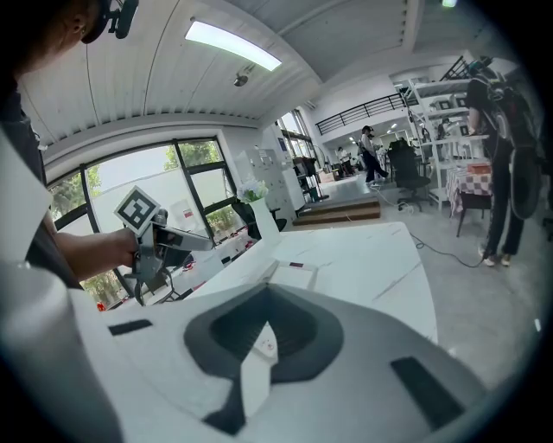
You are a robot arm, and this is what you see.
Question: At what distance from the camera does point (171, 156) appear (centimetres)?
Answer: About 194.1 cm.

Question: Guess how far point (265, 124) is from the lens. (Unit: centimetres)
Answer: I'd say 301.2 cm.

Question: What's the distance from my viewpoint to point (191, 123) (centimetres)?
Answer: About 184.5 cm.

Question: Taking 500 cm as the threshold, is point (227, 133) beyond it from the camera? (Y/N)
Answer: N.

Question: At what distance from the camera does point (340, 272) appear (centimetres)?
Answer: That's 31.9 cm.

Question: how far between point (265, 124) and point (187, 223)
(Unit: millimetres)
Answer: They're about 3133 mm apart.

